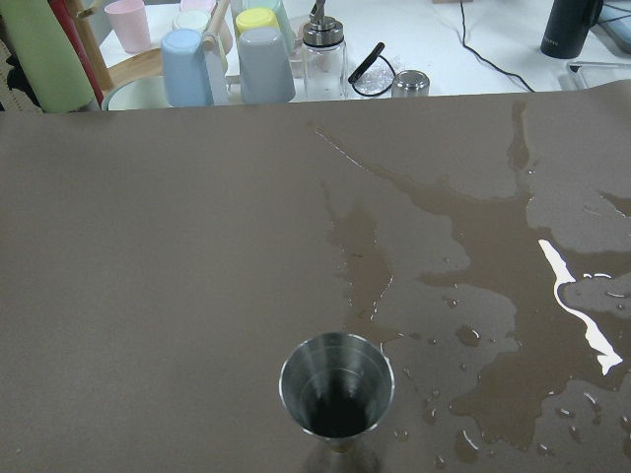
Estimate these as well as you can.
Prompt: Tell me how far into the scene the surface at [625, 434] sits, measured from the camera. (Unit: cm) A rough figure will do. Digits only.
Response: 28

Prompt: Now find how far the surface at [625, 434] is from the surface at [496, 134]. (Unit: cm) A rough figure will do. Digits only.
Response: 32

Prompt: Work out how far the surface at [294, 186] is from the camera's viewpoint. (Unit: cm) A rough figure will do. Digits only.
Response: 45

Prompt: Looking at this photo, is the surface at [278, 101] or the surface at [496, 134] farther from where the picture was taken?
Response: surface at [278, 101]

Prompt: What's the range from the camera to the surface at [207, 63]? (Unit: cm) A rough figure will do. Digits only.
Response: 56

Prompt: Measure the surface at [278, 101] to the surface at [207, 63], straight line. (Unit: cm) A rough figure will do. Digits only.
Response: 10

